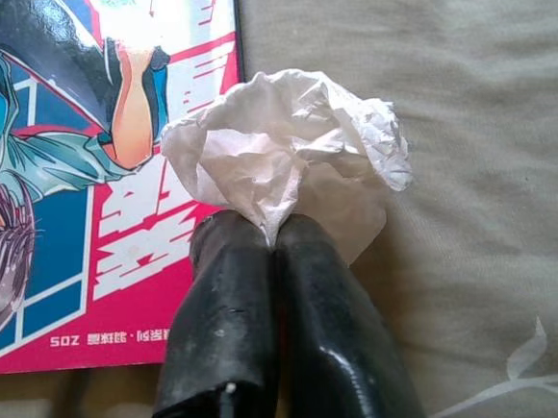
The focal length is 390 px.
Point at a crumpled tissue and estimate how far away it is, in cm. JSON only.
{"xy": [293, 144], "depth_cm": 10.2}
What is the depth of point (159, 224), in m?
0.125
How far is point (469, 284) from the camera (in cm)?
13.3
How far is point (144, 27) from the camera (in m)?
0.146
